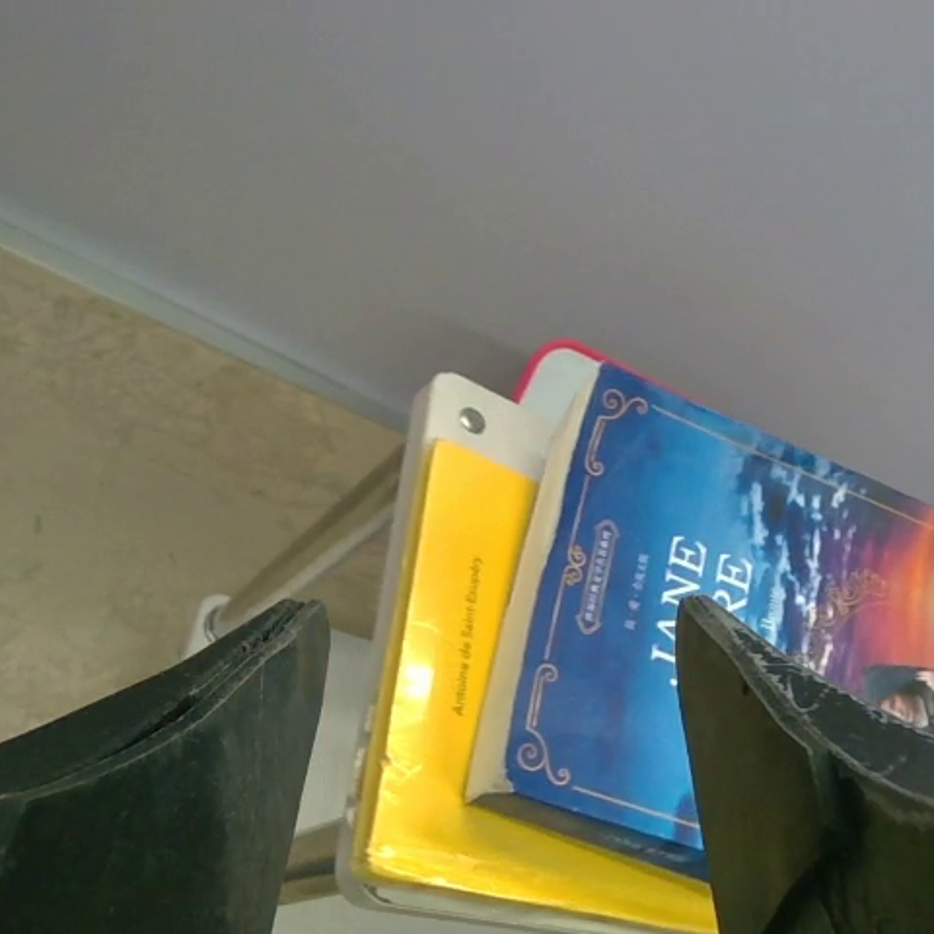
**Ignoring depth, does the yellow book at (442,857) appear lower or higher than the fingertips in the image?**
In the image, the yellow book at (442,857) appears lower than the fingertips.

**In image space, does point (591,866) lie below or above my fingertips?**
In the frame, point (591,866) is below the fingertips.

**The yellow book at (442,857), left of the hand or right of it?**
My answer: left.

